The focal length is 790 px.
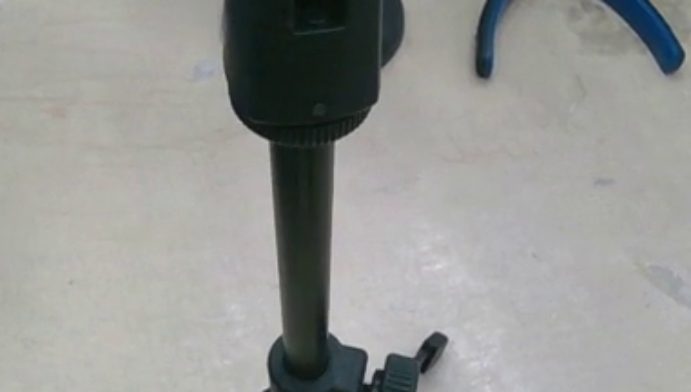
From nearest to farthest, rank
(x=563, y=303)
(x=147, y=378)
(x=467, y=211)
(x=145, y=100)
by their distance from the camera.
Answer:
(x=147, y=378) → (x=563, y=303) → (x=467, y=211) → (x=145, y=100)

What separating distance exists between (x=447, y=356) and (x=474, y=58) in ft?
0.64

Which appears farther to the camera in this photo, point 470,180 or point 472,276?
point 470,180

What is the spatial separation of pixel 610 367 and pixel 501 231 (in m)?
0.09

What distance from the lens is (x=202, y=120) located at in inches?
17.37

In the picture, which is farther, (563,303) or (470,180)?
(470,180)

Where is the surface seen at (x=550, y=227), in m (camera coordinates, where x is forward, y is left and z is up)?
(0.405, -0.105, -0.017)

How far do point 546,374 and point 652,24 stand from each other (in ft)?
0.78

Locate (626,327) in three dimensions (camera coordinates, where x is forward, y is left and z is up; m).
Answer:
(0.373, -0.133, -0.063)

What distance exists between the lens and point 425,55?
0.47m

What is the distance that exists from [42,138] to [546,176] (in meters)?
0.28

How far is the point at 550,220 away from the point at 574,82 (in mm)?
102

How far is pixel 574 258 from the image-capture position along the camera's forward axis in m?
0.39

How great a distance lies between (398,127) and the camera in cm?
44.2

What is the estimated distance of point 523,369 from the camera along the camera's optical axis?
0.36 m

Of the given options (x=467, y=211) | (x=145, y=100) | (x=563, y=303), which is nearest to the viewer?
(x=563, y=303)

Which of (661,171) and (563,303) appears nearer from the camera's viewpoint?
(563,303)

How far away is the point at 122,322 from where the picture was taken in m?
0.37

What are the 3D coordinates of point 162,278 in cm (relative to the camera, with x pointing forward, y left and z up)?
(38.1, 9.0, -4.1)

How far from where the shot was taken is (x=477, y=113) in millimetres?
450

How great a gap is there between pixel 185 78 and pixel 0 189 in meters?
0.12

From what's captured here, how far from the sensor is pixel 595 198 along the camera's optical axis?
0.42 meters

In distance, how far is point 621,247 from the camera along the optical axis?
399 mm
